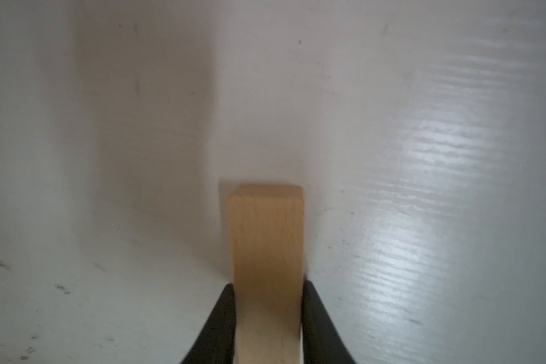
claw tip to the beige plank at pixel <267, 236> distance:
1.5 in
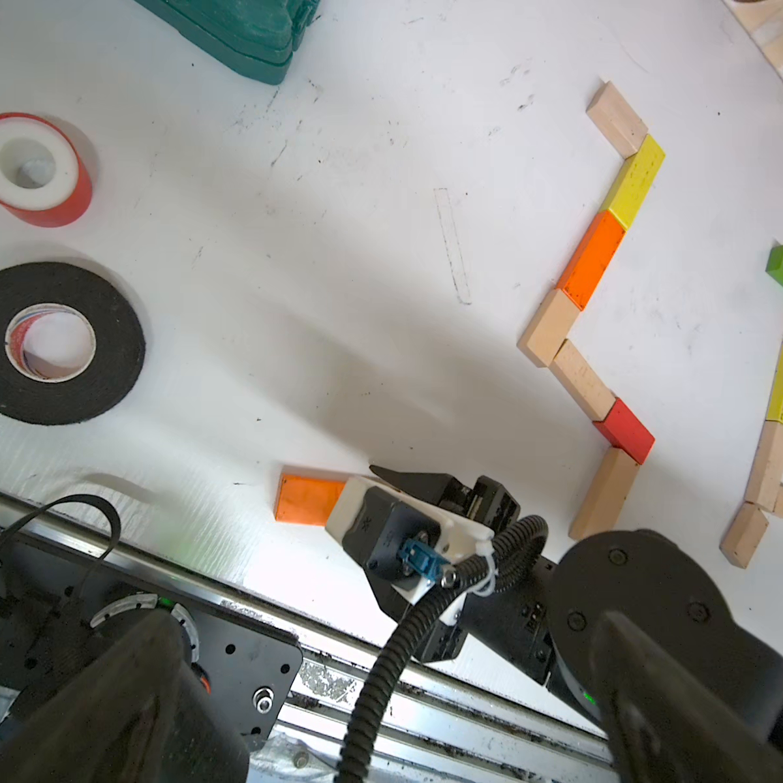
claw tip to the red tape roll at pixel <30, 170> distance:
11.8 in
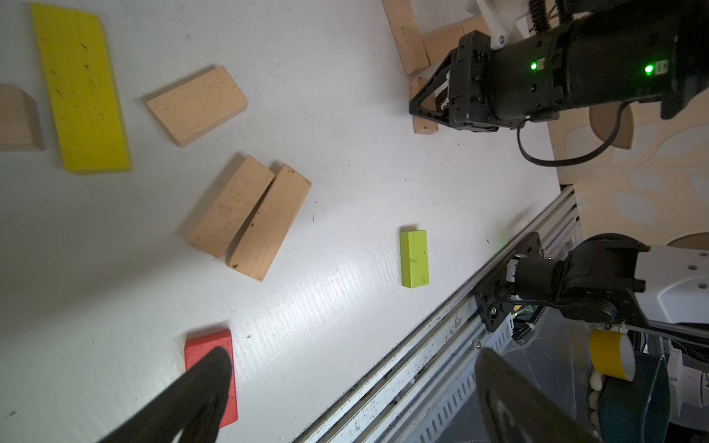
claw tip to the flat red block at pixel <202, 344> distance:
5.2 in
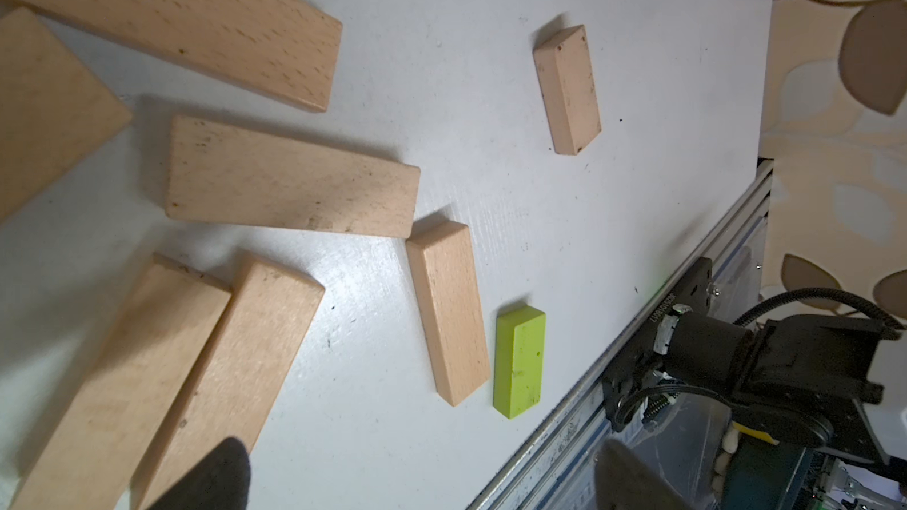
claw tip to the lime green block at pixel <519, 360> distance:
5.8 in
